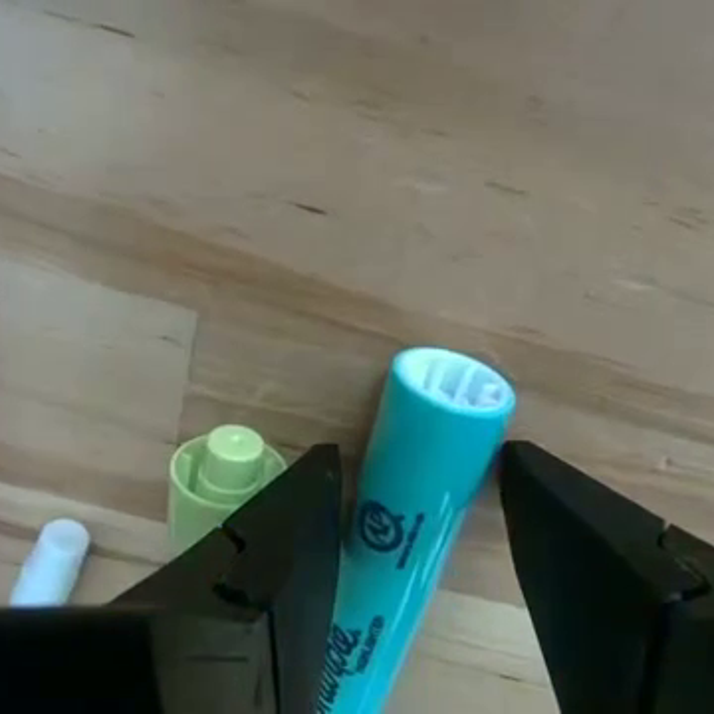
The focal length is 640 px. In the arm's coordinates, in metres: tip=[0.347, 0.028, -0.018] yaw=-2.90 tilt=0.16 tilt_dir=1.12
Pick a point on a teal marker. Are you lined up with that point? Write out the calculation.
Teal marker: pixel (405, 520)
Where the gripper would land: (428, 467)
Gap right in the picture ≈ -0.004 m
Gap up in the picture ≈ -0.003 m
Picture right, in the arm's axes = (cos(yaw), sin(yaw)) = (cos(-2.90), sin(-2.90)) = (-0.971, -0.239)
Picture up, in the arm's axes = (-sin(yaw), cos(yaw)) = (0.239, -0.971)
Move = gap right · picture right + gap up · picture up = -0.004 · (-0.971, -0.239) + (-0.003) · (0.239, -0.971) = (0.003, 0.004) m
New position = tip + move = (0.347, 0.028) + (0.003, 0.004) = (0.350, 0.032) m
Length of the move = √(0.003² + 0.004²) = 0.005 m
Lined up (within 0.02 m)? 0.005 < 0.02, so yes
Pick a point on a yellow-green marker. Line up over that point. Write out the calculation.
Yellow-green marker: pixel (215, 476)
Where the gripper would land: (428, 467)
Gap right in the picture ≈ -0.035 m
Gap up in the picture ≈ 0.001 m
Picture right, in the arm's axes = (cos(yaw), sin(yaw)) = (cos(-2.90), sin(-2.90)) = (-0.971, -0.239)
Picture up, in the arm's axes = (-sin(yaw), cos(yaw)) = (0.239, -0.971)
Move = gap right · picture right + gap up · picture up = -0.035 · (-0.971, -0.239) + 0.001 · (0.239, -0.971) = (0.034, 0.007) m
New position = tip + move = (0.347, 0.028) + (0.034, 0.007) = (0.381, 0.035) m
Length of the move = √(0.034² + 0.007²) = 0.035 m
Already lined up (within 0.02 m)? 0.035 ≥ 0.02, so no
